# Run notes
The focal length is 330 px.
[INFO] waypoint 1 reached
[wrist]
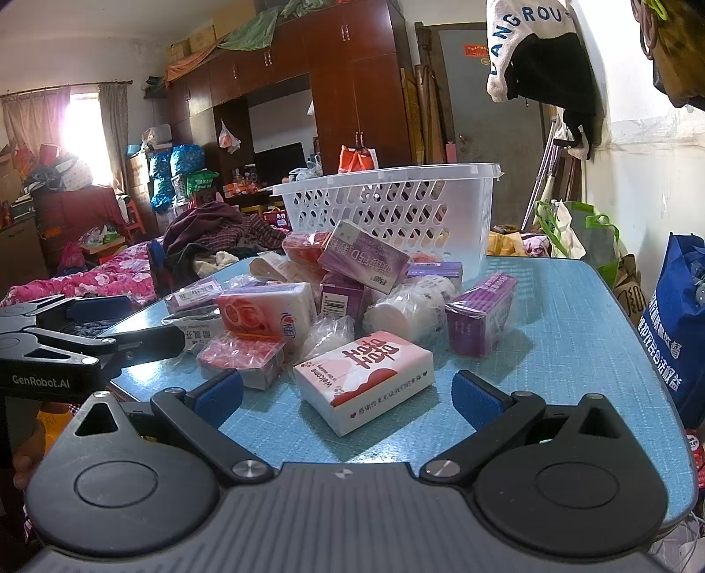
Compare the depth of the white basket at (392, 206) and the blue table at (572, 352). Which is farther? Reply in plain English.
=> Checking the white basket at (392, 206) against the blue table at (572, 352), the farther from the camera turns out to be the white basket.
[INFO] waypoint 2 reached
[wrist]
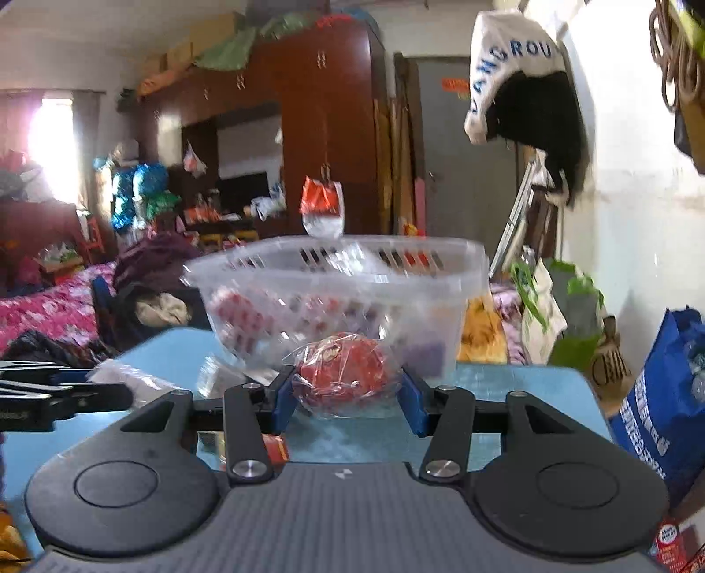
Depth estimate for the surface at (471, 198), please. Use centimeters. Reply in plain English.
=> The surface at (471, 198) has a depth from the camera of 241 centimeters.
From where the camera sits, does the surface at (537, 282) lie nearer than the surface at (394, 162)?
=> Yes
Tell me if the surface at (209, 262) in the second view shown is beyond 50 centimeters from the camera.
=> No
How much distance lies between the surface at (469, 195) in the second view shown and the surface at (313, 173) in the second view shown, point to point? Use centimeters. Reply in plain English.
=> Measured in 3D, the distance from the surface at (469, 195) in the second view shown to the surface at (313, 173) in the second view shown is 124 centimeters.
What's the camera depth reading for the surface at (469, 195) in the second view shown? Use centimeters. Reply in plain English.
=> The distance from the camera to the surface at (469, 195) in the second view shown comes out to 241 centimeters.
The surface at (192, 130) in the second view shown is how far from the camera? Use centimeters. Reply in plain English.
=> In camera coordinates, the surface at (192, 130) in the second view shown has a depth of 276 centimeters.
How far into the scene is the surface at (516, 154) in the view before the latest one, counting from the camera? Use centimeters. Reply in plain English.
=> The surface at (516, 154) in the view before the latest one is at a depth of 223 centimeters.
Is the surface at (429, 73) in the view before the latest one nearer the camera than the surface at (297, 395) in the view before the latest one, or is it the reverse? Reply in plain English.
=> From the camera's viewpoint, the closer of the surface at (429, 73) in the view before the latest one and the surface at (297, 395) in the view before the latest one is the surface at (297, 395) in the view before the latest one.
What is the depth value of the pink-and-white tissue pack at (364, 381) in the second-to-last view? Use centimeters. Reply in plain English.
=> By my estimate, the pink-and-white tissue pack at (364, 381) in the second-to-last view is 17 centimeters from the camera.
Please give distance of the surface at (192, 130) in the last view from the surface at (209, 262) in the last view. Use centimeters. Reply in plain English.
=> The vector from the surface at (192, 130) in the last view to the surface at (209, 262) in the last view has a length of 324 centimeters.
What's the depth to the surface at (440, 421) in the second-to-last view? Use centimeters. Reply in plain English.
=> The distance between the lens and the surface at (440, 421) in the second-to-last view is 17 centimeters.
